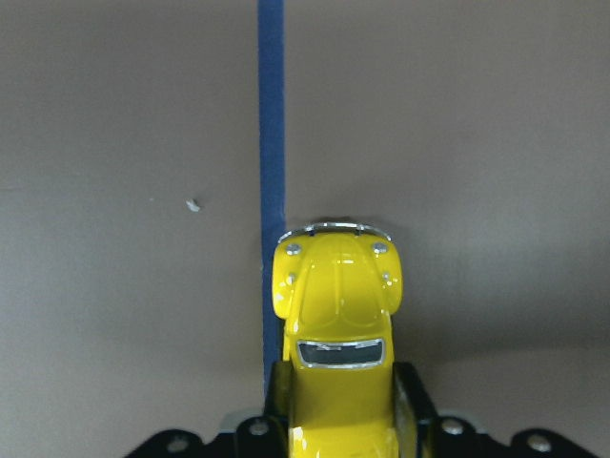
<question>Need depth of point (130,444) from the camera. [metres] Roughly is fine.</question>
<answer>0.19 m.</answer>
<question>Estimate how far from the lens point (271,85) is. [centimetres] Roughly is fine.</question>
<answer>17 cm.</answer>
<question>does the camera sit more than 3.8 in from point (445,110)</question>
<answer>Yes.</answer>
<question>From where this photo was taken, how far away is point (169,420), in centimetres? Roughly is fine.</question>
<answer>19 cm.</answer>
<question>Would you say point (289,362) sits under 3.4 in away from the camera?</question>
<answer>No.</answer>
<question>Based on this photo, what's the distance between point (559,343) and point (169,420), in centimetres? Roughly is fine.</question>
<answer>17 cm.</answer>
